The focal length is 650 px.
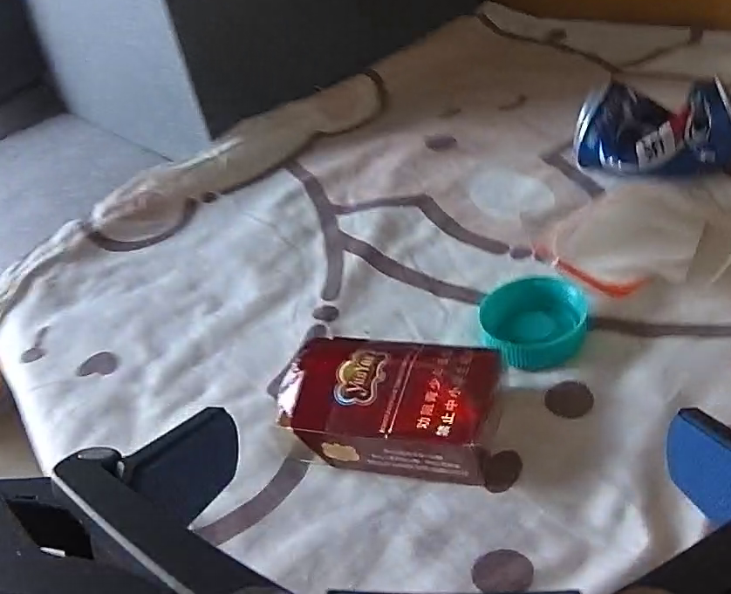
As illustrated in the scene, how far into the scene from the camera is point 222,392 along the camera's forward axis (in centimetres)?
31.7

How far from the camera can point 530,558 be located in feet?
0.672

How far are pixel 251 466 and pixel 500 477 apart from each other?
0.107 metres

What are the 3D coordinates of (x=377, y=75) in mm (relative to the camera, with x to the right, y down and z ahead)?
(8, -210, 594)

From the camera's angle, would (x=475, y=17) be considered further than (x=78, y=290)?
Yes

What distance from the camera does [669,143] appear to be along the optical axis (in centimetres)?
34.0

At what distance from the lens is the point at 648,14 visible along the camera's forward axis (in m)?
0.543

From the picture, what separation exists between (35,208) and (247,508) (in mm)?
560

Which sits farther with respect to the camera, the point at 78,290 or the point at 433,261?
the point at 78,290

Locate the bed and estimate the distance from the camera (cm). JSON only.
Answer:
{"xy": [628, 498], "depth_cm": 21.1}

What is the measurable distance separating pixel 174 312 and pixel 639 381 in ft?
0.882

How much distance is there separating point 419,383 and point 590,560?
96 millimetres

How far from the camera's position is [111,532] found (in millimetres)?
78

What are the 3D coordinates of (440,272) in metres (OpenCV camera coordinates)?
(0.041, -0.013, 0.354)

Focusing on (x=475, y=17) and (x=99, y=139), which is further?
(x=99, y=139)

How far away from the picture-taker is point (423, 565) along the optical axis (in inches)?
8.43

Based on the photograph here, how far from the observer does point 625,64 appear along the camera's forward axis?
1.715ft

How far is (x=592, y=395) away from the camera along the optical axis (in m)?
0.255
